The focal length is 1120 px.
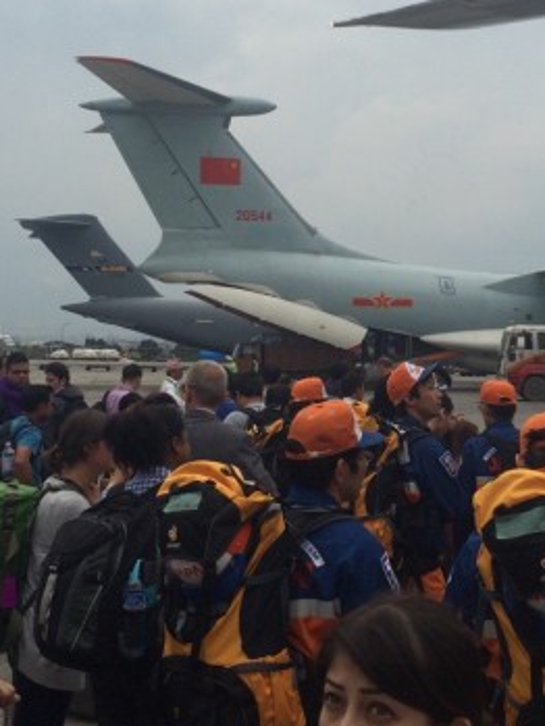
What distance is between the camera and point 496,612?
308 cm

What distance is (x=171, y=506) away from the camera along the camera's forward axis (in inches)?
126

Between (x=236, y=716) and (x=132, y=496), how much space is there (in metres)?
1.01

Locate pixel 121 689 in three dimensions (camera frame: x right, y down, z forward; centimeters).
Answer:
(-51, 110, 390)

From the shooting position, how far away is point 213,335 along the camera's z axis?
90.5ft

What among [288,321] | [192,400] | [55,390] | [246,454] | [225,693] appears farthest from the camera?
[288,321]

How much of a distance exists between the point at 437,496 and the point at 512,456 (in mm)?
898

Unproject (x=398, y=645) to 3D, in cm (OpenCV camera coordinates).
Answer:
(20, 44, 178)

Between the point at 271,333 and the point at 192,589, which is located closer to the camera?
the point at 192,589

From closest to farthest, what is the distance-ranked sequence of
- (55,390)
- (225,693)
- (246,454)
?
1. (225,693)
2. (246,454)
3. (55,390)

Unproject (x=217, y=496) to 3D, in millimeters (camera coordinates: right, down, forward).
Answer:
(-153, 368, 3158)

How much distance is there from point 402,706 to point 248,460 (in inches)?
132

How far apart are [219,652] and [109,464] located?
156 centimetres

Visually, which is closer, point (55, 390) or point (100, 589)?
point (100, 589)

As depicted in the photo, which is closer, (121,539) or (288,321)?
(121,539)

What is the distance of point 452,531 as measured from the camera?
236 inches

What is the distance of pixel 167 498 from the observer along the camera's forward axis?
325cm

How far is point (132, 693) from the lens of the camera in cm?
390

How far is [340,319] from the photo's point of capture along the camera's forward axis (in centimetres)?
2652

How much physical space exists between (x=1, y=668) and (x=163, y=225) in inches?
794

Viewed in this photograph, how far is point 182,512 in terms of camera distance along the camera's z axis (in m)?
3.16

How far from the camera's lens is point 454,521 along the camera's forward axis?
527cm

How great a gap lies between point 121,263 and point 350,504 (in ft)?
83.7
